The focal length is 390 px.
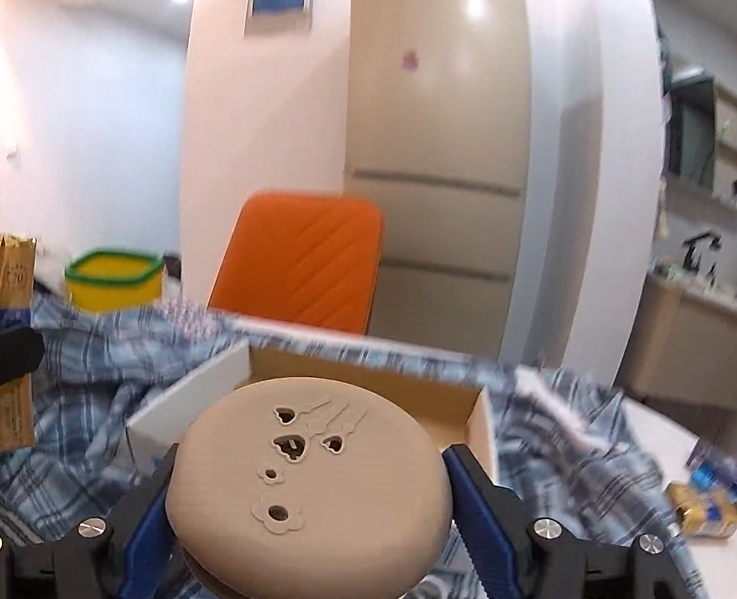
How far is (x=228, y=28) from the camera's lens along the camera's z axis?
1435mm

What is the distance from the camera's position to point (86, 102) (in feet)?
6.663

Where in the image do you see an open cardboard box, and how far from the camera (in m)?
(447, 399), 0.349 m

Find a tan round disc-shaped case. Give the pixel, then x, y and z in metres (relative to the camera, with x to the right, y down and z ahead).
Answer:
(308, 469), at (-0.014, 0.040, 0.086)

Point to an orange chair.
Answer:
(308, 259)

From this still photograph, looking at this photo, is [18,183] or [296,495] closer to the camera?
[296,495]

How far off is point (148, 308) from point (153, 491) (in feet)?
1.420

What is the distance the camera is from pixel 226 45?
146.3 cm

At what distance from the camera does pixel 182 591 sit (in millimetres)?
145

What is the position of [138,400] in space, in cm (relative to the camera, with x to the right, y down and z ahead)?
(-20.7, 8.8, 29.9)

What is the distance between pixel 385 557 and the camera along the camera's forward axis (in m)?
0.070

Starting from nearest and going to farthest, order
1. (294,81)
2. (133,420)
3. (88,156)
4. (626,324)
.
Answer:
(133,420), (626,324), (294,81), (88,156)

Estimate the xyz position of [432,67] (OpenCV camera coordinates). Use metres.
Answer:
(0.197, -0.653, 0.950)

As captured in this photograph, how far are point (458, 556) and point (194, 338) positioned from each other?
388 millimetres

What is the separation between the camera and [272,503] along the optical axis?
7.6 cm

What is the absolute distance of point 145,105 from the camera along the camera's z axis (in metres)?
2.563

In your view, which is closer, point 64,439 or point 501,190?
point 64,439

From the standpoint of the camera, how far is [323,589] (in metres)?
0.064

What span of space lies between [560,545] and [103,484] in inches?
10.29

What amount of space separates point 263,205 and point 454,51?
0.710m
